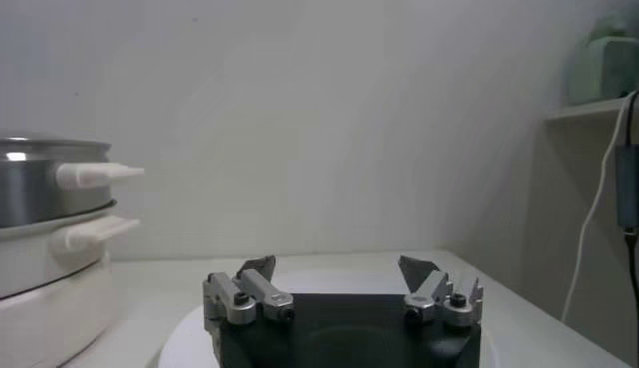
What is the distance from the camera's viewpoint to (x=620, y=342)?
2.550 feet

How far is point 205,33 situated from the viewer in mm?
621

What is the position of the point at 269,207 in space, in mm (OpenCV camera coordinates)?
(-110, 45, 668)

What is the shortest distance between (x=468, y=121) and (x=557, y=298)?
1.553 ft

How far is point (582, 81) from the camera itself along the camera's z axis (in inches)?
26.51

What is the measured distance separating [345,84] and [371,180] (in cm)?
20.2

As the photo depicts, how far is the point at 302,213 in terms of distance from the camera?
676 millimetres

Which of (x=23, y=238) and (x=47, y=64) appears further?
(x=47, y=64)

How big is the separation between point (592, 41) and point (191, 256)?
0.921m

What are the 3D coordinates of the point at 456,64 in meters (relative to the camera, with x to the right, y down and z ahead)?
(0.278, -0.251, 0.676)

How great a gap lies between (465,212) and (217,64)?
600 millimetres

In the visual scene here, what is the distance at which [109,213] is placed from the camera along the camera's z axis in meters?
0.392

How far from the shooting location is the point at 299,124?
0.656m

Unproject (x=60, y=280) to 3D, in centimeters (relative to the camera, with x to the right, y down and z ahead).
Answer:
(-26.4, 9.5, 32.5)

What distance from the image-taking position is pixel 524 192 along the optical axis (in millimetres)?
725

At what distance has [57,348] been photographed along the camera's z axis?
0.314 metres

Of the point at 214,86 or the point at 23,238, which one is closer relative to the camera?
the point at 23,238

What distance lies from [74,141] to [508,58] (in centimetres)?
77.3

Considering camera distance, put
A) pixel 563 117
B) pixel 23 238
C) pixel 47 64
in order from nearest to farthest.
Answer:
1. pixel 23 238
2. pixel 47 64
3. pixel 563 117

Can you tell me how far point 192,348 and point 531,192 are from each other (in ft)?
2.413

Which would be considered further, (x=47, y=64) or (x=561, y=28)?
(x=561, y=28)

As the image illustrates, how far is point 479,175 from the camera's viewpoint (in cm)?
70.9

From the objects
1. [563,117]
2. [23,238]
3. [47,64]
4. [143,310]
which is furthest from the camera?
[563,117]
